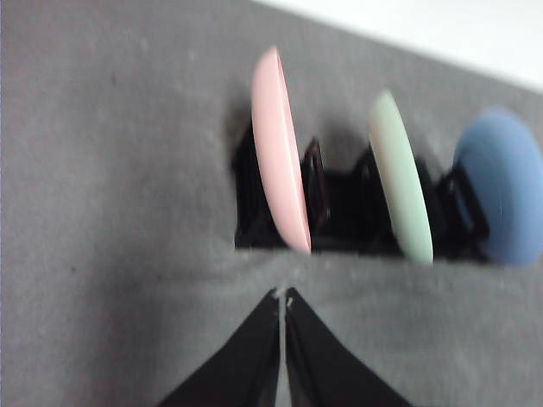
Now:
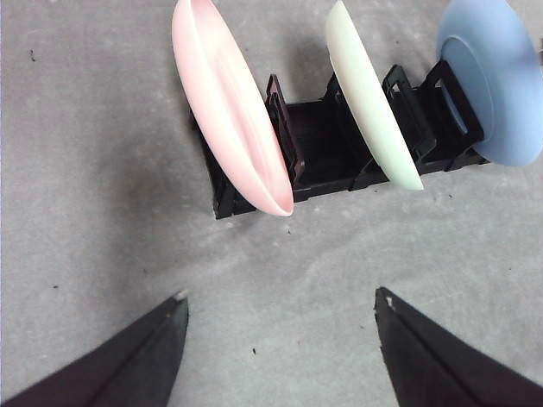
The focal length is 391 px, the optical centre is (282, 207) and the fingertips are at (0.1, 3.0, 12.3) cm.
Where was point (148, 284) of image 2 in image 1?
[158, 290]
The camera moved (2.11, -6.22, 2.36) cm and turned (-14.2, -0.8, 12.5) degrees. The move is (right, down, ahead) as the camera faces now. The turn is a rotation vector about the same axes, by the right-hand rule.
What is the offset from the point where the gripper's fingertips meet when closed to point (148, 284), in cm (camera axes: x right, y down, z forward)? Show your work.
Same point in image 1: (158, 290)
Lens distortion: small
Corrected for the turn = (158, 290) rotated by (14.2, 0.8, -12.5) degrees = (177, 216)
Shift in y = 216 - 284 = -68 px
Pixels from centre = 216 - 207 = 9 px
Depth = (focal length * move down - pixels from centre * move ahead) / shift = (391 * (-6.22) - 9 * 2.36) / (-68) = (-2432.02 - 21.24) / (-68) = -2453.26 / (-68) = 36.1 cm
Right of the camera = (x - centre x) * depth / focal length = (148 - 282) * 36.1 / 391 = -12.4 cm
Down from the camera = (y - centre y) * depth / focal length = (284 - 207) * 36.1 / 391 = 7.1 cm
From the fingertips = (right, down, depth) - fingertips = (-12.4, 7.1, 36.1) - (0.1, 3.0, 12.3) = (-12.5, 4.1, 23.8) cm
Would closing now pinch that exact spot? no
